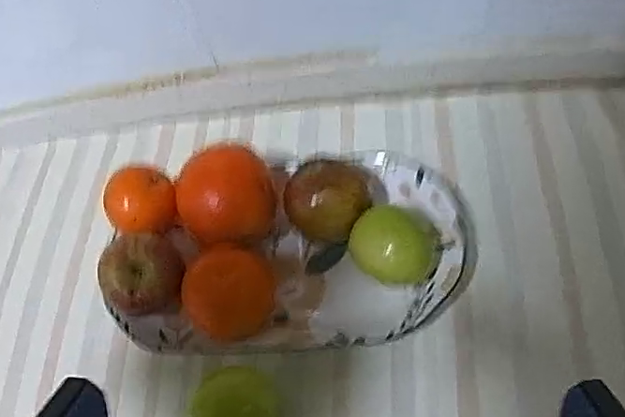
Operator: What's the length of the vector from the plate located at (327, 302) to the orange located at (229, 285)? Answer in metres. Just the number.
Robot: 0.075
Operator: How wide is the orange located at (229, 285), so I know how far to open the claw? Answer in metres. Just the number.
Robot: 0.063
Operator: Planning a pinch grasp on the green apple located at (394, 246): how wide is it? Answer in metres. Just the number.
Robot: 0.060
